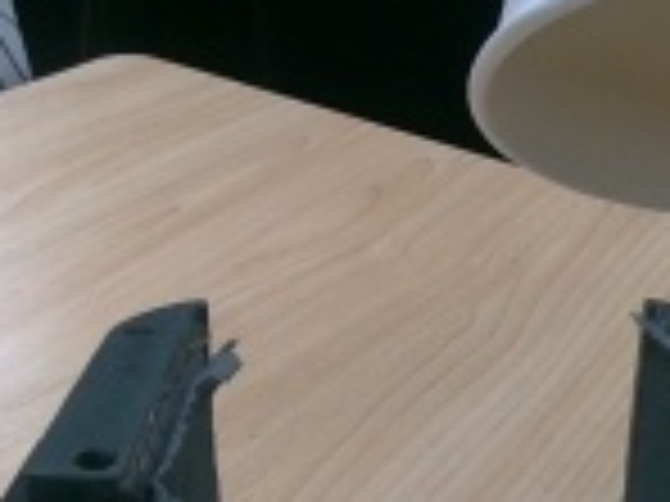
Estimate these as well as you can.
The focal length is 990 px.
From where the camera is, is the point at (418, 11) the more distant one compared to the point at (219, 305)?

Yes

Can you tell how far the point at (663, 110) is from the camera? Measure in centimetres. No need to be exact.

16 cm

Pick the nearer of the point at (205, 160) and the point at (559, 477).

The point at (559, 477)

